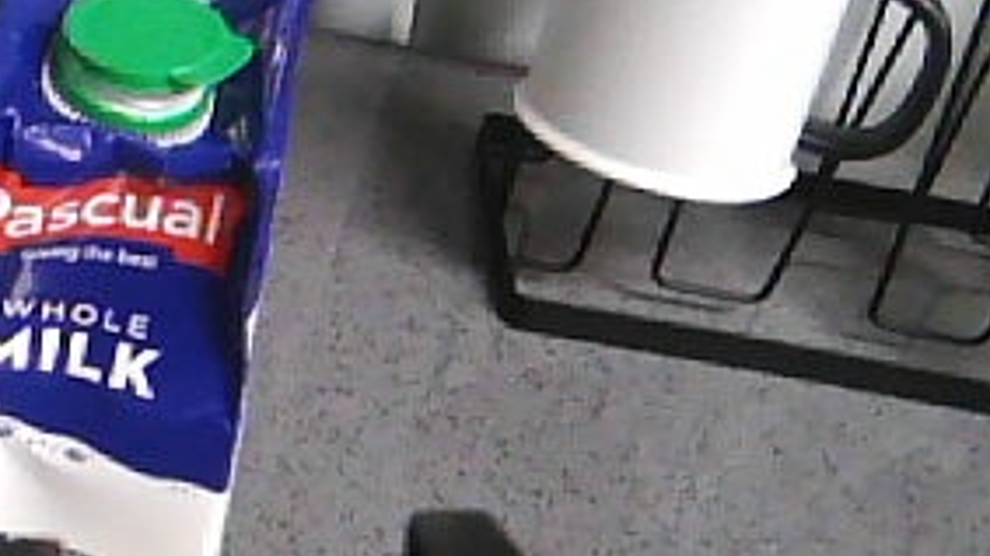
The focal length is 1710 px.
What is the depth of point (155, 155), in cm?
30.7
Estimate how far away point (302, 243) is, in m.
0.622
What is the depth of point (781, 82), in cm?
53.1
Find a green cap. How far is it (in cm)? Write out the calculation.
Position in the image: (145, 50)
Edges: (63, 30), (219, 82)
Apparent size = sqrt((219 - 63)^2 + (82 - 30)^2) = 164 px
Actual size ≈ 3.1 cm
Distance from the camera = focal length * actual size / apparent size = 1710 * 3.1 / 164 = 32.3 cm
